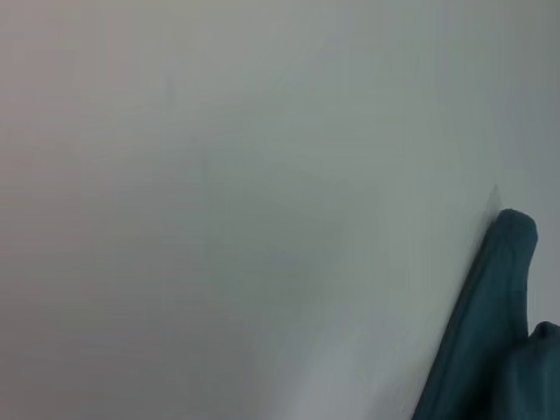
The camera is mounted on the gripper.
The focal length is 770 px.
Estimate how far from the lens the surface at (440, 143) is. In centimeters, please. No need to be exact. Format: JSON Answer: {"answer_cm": 26}
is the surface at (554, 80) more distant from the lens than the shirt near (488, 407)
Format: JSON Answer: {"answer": true}
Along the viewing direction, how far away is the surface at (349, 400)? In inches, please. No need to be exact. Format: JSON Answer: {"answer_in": 8}
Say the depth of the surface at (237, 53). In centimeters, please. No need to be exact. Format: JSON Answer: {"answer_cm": 15}
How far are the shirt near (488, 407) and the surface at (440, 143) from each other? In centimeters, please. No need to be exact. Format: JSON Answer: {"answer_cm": 9}
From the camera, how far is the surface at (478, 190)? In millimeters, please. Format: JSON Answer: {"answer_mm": 301}
